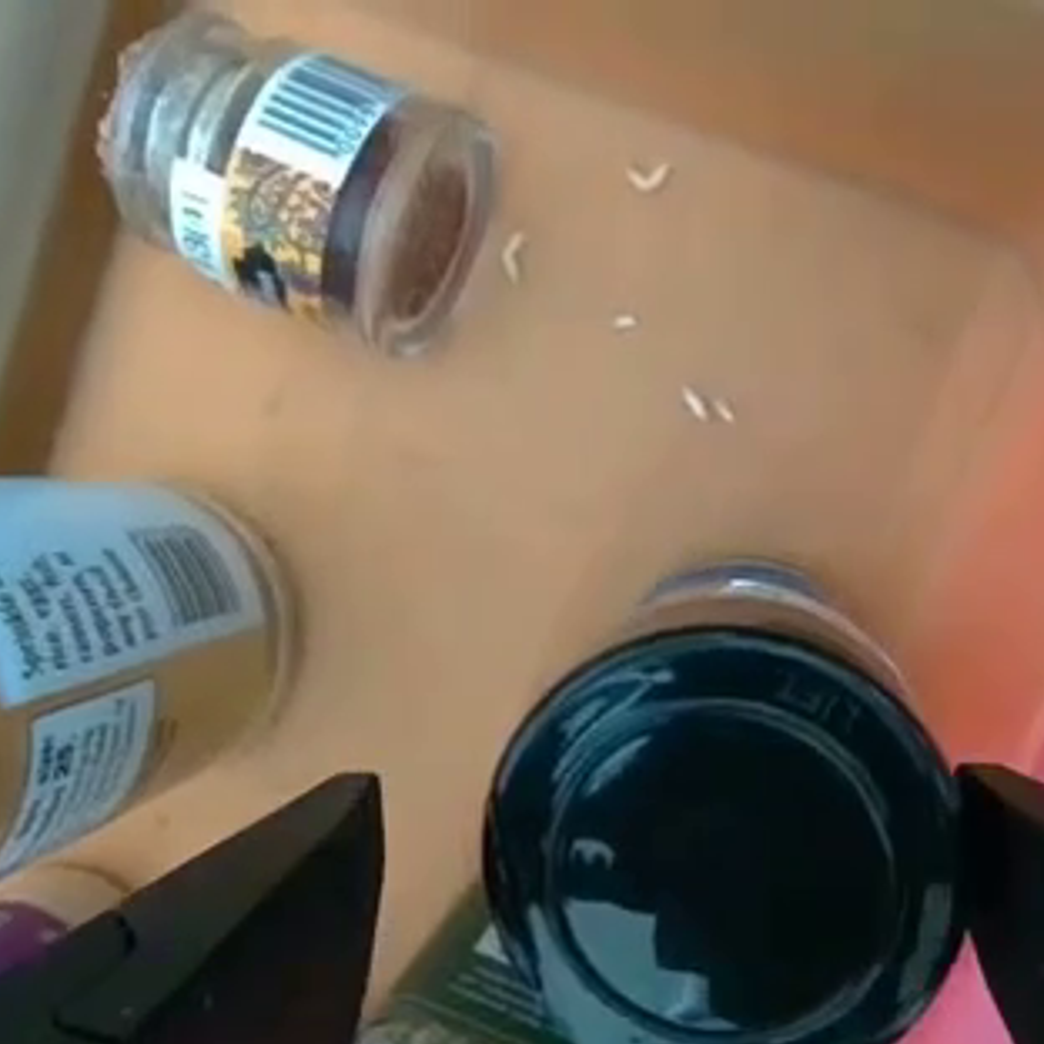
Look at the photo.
Input: The black-lidded jar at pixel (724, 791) would vanish from the frame earliest under a pan in which direction, right or left? Return JSON.
Output: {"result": "left"}
Input: With sorted(objs, key=lambda o: -o.x), would the black-lidded jar appear after or before a detection at the image's centre column? Return JSON.
Output: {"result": "before"}
